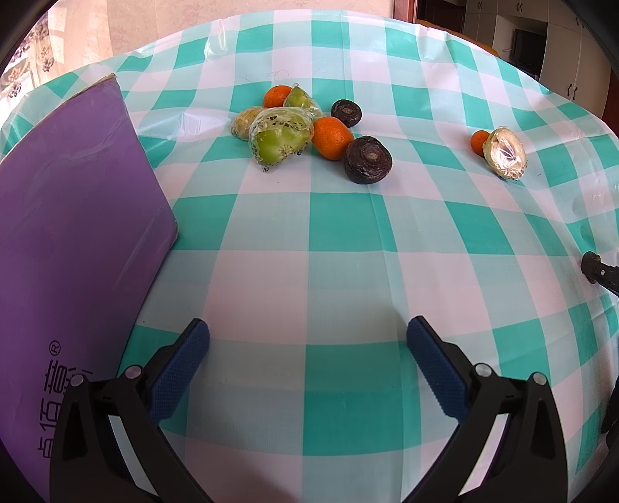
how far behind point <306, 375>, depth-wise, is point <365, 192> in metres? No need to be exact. Approx. 0.08 metres
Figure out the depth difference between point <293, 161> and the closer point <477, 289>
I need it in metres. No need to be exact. Approx. 0.08 metres
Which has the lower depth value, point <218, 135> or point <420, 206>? Point <420, 206>
